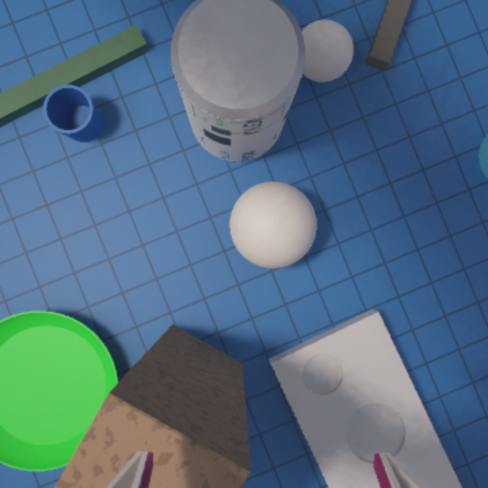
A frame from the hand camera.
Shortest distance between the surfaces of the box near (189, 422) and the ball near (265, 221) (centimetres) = 6
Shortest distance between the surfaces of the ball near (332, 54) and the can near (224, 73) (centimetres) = 2
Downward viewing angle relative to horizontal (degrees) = 88
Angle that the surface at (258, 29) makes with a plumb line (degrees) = 90
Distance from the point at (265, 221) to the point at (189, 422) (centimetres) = 15
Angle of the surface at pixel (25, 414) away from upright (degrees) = 90
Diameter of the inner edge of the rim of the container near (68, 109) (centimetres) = 3
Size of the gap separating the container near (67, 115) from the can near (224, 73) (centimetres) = 6
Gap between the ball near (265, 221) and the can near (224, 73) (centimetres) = 2
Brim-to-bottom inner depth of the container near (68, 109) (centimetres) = 3
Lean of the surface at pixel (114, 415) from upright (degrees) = 90
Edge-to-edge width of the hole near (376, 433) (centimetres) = 4
